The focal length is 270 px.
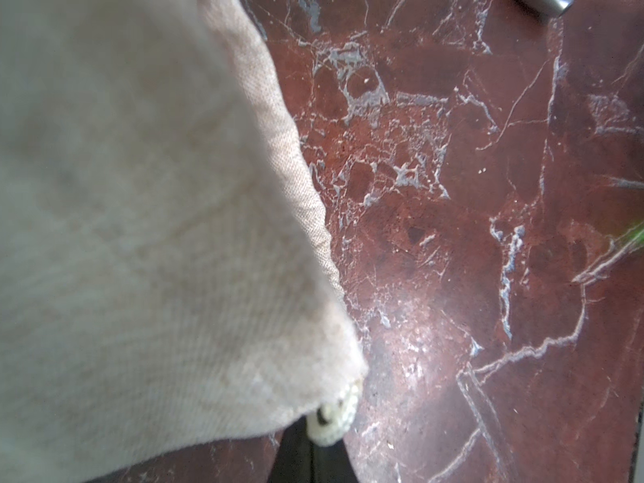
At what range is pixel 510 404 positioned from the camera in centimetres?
14.1

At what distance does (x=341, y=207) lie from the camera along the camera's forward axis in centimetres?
14.8

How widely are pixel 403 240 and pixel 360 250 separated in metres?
0.024

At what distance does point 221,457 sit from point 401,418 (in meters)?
0.087

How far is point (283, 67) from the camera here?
156 millimetres

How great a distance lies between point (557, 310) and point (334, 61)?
0.180m

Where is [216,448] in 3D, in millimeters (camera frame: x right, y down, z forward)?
(-50, 91, 124)

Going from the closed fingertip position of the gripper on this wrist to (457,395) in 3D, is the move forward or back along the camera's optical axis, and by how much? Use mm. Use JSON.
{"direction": "forward", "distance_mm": 44}

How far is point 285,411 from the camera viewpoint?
0.073 metres

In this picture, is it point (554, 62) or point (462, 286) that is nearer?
point (462, 286)

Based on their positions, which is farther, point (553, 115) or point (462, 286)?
point (553, 115)

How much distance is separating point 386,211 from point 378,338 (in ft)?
0.207

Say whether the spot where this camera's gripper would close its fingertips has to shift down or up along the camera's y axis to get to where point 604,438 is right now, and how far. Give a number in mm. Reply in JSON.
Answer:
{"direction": "down", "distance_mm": 44}

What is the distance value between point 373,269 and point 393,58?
0.391ft

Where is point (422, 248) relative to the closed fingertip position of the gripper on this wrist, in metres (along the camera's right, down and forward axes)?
(0.058, -0.047, 0.053)

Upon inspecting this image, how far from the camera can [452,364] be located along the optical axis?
0.141 metres

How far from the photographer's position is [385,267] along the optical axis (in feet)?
0.476

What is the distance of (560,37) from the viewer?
177mm

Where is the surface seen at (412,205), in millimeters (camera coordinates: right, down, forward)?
(50, -19, 152)

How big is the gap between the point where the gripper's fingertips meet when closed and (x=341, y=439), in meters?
0.026

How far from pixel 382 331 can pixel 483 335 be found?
0.054m

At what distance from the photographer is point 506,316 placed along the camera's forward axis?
14.8cm

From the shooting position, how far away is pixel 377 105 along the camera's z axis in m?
0.158

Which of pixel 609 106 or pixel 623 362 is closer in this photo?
pixel 623 362

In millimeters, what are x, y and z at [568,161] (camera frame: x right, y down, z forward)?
(145, -44, 165)
